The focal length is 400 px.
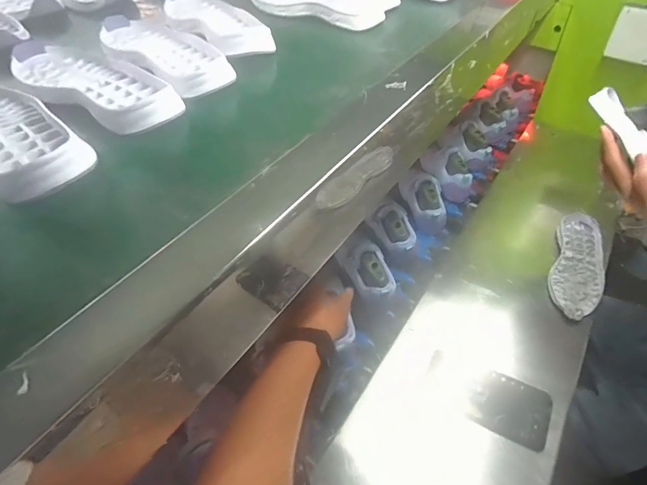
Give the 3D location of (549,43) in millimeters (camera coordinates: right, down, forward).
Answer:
(483, -423, 798)

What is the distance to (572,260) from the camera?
2.001 ft

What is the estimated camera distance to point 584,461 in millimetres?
562

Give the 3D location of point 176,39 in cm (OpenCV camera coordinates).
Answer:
(-15.5, -22.0, 46.1)

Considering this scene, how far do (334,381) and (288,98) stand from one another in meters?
0.31

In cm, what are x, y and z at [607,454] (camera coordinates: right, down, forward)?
(43.3, 32.4, 55.3)

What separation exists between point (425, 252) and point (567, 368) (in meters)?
0.30

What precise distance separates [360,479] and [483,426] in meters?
0.16

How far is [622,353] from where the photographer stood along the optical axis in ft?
2.11

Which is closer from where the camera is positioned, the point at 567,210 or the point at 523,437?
the point at 523,437

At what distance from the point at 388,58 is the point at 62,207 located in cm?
34.0

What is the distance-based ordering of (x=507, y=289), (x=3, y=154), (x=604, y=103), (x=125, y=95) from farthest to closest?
(x=507, y=289) → (x=604, y=103) → (x=125, y=95) → (x=3, y=154)

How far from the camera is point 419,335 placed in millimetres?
571

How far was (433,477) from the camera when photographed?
445mm

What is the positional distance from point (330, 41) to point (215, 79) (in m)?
0.15

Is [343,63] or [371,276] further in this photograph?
[371,276]

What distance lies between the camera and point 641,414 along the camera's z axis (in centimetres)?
55.9

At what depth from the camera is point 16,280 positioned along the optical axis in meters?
0.27

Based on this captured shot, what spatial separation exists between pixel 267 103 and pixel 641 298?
0.89 metres

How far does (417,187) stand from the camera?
735mm

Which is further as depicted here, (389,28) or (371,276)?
(371,276)

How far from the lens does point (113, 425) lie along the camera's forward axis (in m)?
0.33

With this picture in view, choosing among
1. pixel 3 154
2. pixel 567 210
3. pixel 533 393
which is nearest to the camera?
pixel 3 154
